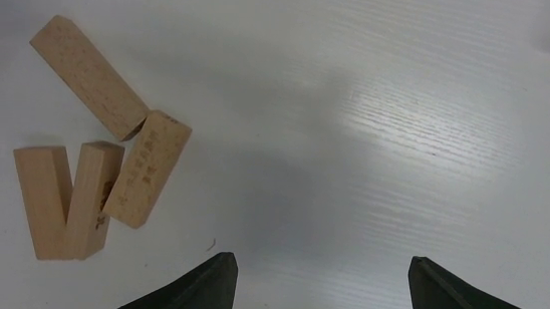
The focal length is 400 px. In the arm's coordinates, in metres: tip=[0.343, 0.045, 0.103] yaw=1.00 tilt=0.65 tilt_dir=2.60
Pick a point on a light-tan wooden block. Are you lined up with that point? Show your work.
Light-tan wooden block: at (61, 44)
Where the gripper would land if it went straight down: (323, 206)
Offset right in the image ≈ -0.155 m
Offset up in the image ≈ 0.100 m
Image right, in the arm's axes = (cos(yaw), sin(yaw)) = (cos(1.00), sin(1.00)) = (0.540, 0.841)
Image up, in the arm's axes = (-sin(yaw), cos(yaw)) = (-0.841, 0.540)
Move = offset right × image right + offset up × image up = -0.155 × (0.540, 0.841) + 0.100 × (-0.841, 0.540) = (-0.168, -0.076) m
Goal = tip + move = (0.343, 0.045) + (-0.168, -0.076) = (0.175, -0.031) m
Distance to move = √((-0.168)² + (-0.076)²) = 0.184 m
Lined up (within 0.02 m)? 0.184 ≥ 0.02, so no
